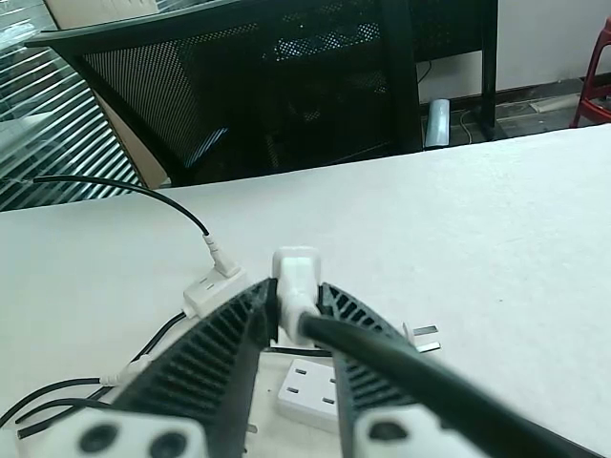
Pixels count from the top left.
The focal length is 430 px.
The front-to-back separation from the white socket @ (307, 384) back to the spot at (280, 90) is thirty-four centimetres.
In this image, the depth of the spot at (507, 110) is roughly two hundred one centimetres.
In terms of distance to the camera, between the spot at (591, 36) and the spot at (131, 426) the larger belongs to the spot at (591, 36).
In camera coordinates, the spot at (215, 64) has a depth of fifty-seven centimetres.
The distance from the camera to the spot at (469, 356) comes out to twenty-six centimetres.
